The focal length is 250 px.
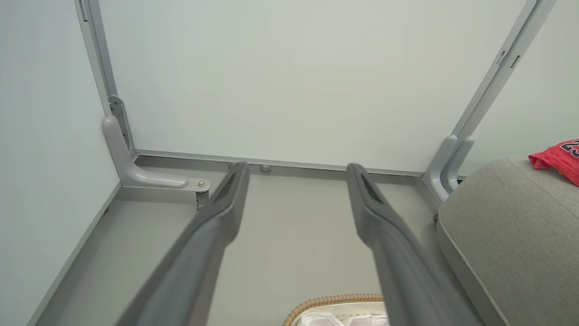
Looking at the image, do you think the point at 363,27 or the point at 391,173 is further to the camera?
the point at 391,173

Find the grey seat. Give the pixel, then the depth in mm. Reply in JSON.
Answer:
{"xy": [516, 235], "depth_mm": 426}

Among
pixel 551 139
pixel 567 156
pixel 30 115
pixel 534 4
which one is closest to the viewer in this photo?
pixel 30 115

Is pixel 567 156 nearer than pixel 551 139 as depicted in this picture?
Yes

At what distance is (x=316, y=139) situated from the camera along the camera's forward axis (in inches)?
28.49

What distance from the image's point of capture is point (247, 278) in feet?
1.515

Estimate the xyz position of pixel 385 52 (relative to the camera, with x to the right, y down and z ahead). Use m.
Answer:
(0.228, -0.260, 0.588)

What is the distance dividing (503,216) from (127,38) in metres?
0.822

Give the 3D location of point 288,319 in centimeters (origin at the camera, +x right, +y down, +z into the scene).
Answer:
(-0.1, 21.3, 32.3)

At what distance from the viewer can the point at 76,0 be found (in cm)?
38.6

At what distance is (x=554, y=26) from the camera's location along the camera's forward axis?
562 mm

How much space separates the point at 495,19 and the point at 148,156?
947mm

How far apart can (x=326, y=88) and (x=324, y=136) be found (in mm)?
144

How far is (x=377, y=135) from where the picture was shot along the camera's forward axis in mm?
732

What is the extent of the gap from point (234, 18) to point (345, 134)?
40.3 centimetres

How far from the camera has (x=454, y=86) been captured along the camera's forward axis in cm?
65.8

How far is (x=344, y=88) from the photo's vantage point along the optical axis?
0.634 meters

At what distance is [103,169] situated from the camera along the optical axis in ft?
1.650
